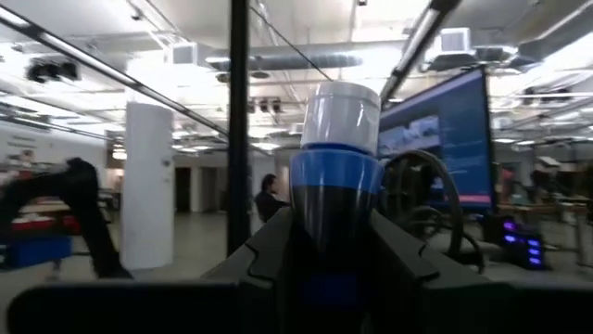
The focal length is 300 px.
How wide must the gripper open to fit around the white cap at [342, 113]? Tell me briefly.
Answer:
roughly 2.5 cm
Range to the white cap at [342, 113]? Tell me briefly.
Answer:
Roughly 9.5 cm from the viewpoint.
